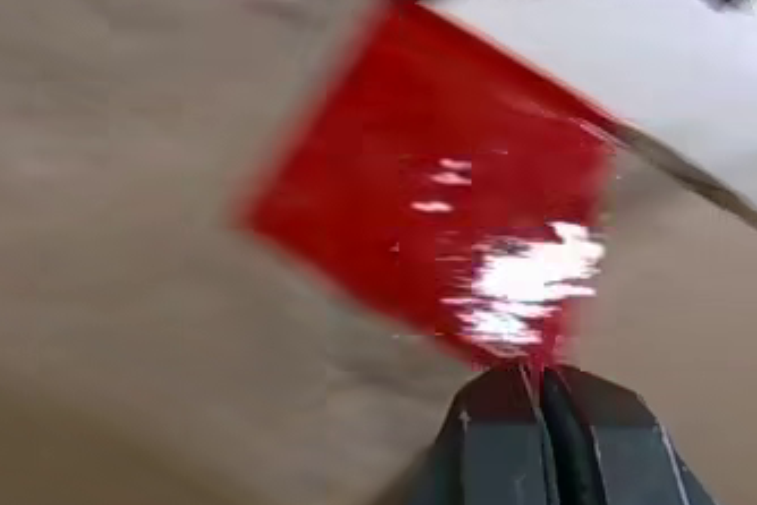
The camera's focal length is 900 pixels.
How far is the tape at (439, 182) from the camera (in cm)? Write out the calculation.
Actual span ≈ 4.8 cm
Opposite edges: (315, 107), (594, 276)
Apparent span = √((594 − 315)² + (276 − 107)²) = 326 px
Depth = focal length × actual span ÷ apparent span = 900 × 4.8 ÷ 326 = 13.3 cm
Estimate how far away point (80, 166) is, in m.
0.12
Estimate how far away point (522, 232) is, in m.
0.13
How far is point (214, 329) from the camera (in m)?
0.11
